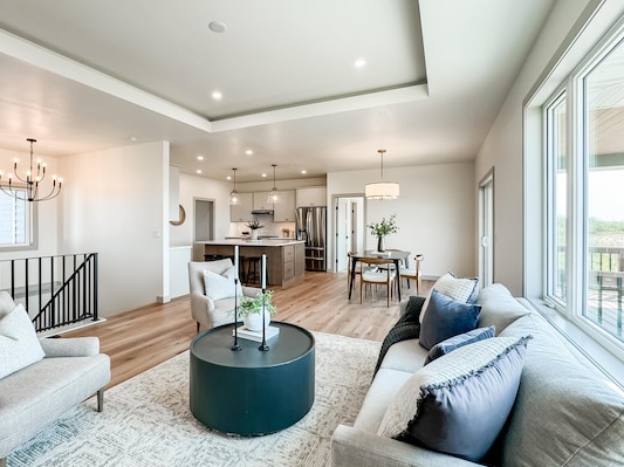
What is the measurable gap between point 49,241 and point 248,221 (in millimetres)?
5233

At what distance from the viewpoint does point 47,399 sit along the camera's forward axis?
1667 millimetres

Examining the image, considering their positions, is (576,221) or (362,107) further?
(362,107)

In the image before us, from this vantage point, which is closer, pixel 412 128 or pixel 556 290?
pixel 556 290

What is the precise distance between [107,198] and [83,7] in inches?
165

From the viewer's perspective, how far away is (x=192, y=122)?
4.44 m

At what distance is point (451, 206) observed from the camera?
25.6 feet

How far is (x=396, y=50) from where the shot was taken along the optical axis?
2997 mm

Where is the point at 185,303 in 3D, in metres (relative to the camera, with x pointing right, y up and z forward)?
(-2.05, -1.12, 5.18)

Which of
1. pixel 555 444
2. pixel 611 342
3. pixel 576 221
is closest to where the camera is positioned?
pixel 555 444

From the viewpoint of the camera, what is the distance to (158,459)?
1.78m

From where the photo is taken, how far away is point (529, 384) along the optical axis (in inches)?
46.2

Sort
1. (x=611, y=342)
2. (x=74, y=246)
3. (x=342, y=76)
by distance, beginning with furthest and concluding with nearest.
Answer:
(x=74, y=246)
(x=342, y=76)
(x=611, y=342)

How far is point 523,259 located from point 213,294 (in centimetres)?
308

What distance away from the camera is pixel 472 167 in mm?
7628

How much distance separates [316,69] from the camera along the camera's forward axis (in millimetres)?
3303

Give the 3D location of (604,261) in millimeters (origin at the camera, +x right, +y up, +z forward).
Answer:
(1599, -150, 1942)

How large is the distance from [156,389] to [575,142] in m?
3.35

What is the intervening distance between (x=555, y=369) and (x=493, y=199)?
3813 millimetres

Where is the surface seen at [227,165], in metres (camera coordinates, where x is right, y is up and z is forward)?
(-2.01, 1.61, 7.56)

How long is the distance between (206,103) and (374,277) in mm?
3613

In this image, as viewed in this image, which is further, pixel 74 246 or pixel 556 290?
pixel 74 246

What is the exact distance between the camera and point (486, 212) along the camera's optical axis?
250 inches
